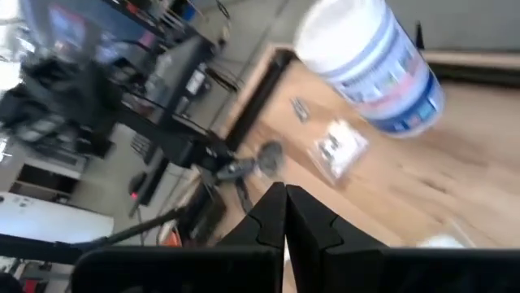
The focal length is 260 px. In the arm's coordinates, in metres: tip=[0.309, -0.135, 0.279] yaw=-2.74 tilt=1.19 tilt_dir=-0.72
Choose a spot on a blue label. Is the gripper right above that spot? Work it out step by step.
Blue label: at (370, 65)
Spot straight below the gripper: (479, 281)
Gap right in the picture ~ 0.016 m (measured in the arm's xy plane; from this camera angle, the point appears left of the landing spot)
Gap up in the picture ~ 0.192 m
Picture right, in the arm's axes = (cos(yaw), sin(yaw)) = (cos(-2.74), sin(-2.74)) = (-0.920, -0.391)
Picture up, in the arm's axes = (-sin(yaw), cos(yaw)) = (0.391, -0.920)
Move = gap right * picture right + gap up * picture up = 0.016 * (-0.920, -0.391) + 0.192 * (0.391, -0.920) = (0.060, -0.183) m
Target = tip + move = (0.309, -0.135) + (0.060, -0.183) = (0.369, -0.318) m
Length of the move = sqrt(0.060**2 + (-0.183)**2) = 0.193 m
Lined up (within 0.02 m)? 0.193 >= 0.02, so no
